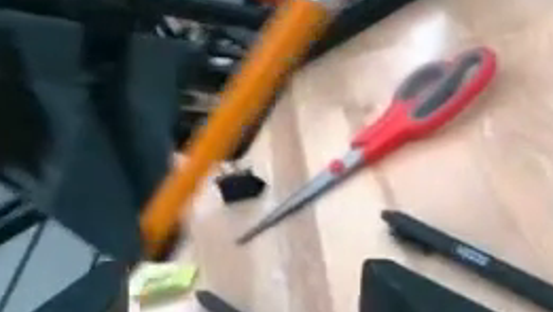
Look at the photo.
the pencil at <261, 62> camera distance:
15.0 centimetres
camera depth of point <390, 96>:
50.4 centimetres
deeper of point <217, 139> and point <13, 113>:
point <13, 113>
